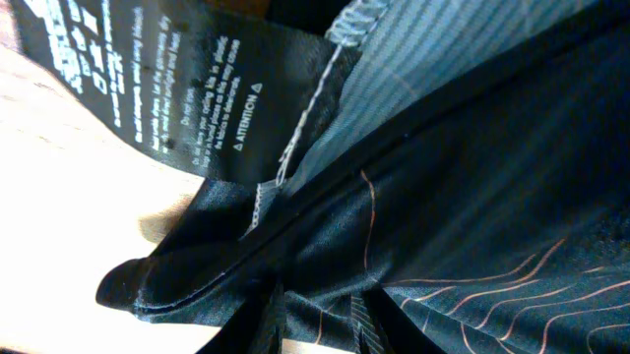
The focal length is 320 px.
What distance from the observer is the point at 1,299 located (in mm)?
141

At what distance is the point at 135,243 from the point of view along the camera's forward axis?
0.099 metres

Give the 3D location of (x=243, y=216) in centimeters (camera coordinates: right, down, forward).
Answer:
(-1.8, 1.0, 7.9)

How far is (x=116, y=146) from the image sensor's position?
0.073m

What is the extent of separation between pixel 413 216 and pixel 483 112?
0.088 ft

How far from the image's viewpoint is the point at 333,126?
57 mm

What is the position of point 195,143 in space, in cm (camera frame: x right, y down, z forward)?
(-2.0, -0.6, 5.2)

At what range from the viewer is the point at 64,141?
74 mm

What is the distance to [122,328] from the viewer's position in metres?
0.149

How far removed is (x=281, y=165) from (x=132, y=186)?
1.83 inches

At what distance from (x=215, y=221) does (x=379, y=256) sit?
0.041 meters

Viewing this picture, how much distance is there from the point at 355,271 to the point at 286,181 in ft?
0.105

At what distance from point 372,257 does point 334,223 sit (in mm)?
14

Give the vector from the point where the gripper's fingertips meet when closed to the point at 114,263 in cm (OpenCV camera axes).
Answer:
(-6.9, -0.4, 1.4)

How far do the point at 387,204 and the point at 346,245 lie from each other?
15 mm

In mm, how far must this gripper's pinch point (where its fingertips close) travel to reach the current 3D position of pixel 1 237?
106

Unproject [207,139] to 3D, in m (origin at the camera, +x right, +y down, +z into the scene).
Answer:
(-0.018, -0.006, 0.052)

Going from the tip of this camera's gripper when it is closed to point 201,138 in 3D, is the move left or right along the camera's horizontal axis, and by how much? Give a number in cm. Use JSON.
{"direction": "left", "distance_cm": 1.8}

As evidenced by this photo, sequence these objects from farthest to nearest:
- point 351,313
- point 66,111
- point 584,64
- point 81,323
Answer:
point 81,323 → point 351,313 → point 66,111 → point 584,64

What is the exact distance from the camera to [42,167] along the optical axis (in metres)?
0.081

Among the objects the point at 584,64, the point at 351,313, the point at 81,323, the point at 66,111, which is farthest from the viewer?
the point at 81,323

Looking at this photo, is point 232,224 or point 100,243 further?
point 100,243

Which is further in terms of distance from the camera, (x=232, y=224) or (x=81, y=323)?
(x=81, y=323)

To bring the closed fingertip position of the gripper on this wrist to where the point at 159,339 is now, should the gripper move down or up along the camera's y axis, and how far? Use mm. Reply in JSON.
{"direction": "down", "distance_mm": 45}

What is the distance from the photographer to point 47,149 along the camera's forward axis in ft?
0.252

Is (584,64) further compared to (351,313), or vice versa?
(351,313)

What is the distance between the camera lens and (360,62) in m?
0.050
